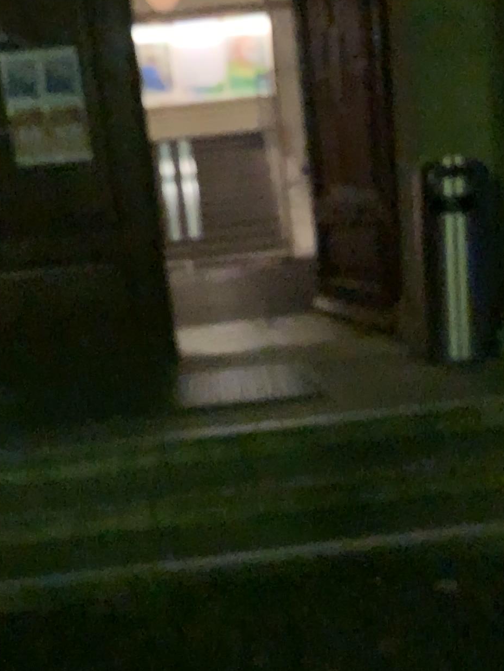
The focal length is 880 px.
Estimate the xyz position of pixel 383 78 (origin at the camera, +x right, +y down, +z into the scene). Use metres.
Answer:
(0.74, -1.44, 5.01)

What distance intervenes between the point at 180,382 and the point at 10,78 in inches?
78.4

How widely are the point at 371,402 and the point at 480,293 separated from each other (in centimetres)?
91

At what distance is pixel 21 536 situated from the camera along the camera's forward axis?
358cm

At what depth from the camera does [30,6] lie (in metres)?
5.03

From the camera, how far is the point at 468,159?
4.83 metres

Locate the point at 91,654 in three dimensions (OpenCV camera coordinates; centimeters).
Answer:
(-54, 108, 293)

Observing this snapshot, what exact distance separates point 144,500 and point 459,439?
4.67 feet

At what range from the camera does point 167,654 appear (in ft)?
9.47

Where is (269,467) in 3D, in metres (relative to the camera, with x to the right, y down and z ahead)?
(0.08, 0.58, 3.86)

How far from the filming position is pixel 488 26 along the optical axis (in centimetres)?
474

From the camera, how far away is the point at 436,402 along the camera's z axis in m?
4.17

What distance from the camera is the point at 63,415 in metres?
4.54

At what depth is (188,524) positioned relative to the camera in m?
3.57

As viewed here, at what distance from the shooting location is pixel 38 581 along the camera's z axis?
11.1 ft
